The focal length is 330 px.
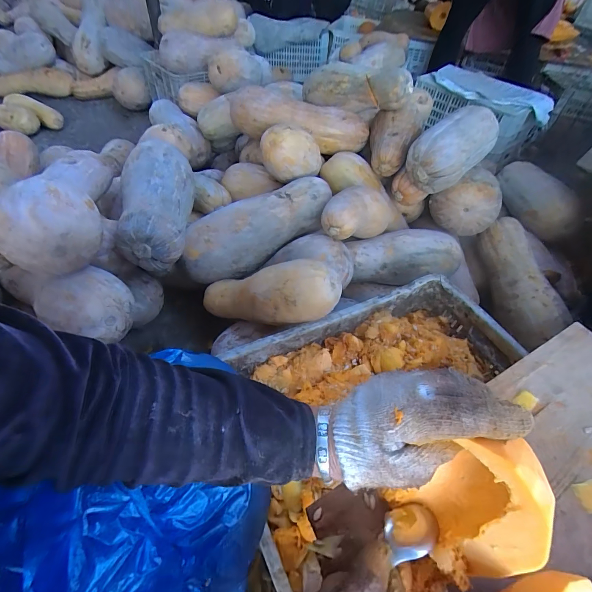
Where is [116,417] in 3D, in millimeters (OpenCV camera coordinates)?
(-140, 95, 260)

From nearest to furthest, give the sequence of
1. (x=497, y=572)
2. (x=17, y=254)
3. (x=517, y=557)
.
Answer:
(x=517, y=557) → (x=497, y=572) → (x=17, y=254)

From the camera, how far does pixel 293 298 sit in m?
0.584

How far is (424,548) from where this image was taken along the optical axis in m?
0.301

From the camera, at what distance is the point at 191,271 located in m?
0.789

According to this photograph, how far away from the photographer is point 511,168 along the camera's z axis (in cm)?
122.9

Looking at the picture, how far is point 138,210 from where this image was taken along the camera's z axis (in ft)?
2.194

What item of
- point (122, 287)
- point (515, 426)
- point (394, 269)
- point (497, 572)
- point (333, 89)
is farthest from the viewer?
point (333, 89)

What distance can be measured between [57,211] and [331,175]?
26.89 inches

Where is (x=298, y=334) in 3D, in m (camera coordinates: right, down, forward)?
(0.005, 0.070, 0.612)

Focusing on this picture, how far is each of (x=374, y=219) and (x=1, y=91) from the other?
2353 millimetres

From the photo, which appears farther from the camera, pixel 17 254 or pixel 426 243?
pixel 426 243

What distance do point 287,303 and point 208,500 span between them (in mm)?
337

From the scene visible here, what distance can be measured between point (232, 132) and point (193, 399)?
3.716 ft

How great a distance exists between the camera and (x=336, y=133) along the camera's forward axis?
101.3 cm

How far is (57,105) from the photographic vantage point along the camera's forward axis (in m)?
1.992

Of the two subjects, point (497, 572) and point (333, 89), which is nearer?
point (497, 572)

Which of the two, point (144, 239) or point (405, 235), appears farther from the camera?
point (405, 235)

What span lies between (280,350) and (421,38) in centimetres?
211.7

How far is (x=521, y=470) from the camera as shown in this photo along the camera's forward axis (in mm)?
207

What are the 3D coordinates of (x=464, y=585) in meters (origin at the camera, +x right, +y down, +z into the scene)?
(0.142, 0.244, 0.282)

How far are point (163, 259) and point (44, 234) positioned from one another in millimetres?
197

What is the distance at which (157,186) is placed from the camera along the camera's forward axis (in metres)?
0.748
